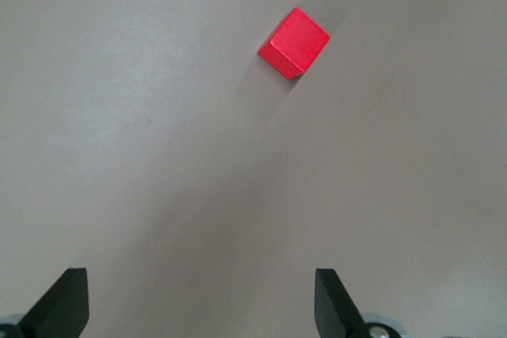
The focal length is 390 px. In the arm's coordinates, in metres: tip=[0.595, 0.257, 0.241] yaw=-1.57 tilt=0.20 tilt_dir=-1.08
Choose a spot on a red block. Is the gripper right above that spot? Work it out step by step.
Red block: at (297, 40)
Where the gripper would land: (177, 192)
Error right in the image ≈ 0.120 m
Error up in the image ≈ 0.153 m
Image right, in the arm's axes = (cos(yaw), sin(yaw)) = (cos(-1.57), sin(-1.57)) = (0.001, -1.000)
Image up, in the arm's axes = (-sin(yaw), cos(yaw)) = (1.000, 0.001)
Move = error right × image right + error up × image up = 0.120 × (0.001, -1.000) + 0.153 × (1.000, 0.001) = (0.153, -0.120) m
Goal = tip + move = (0.595, 0.257) + (0.153, -0.120) = (0.748, 0.137) m
Length of the move = √(0.153² + (-0.120)²) = 0.194 m
Lined up (within 0.02 m)? 0.194 ≥ 0.02, so no
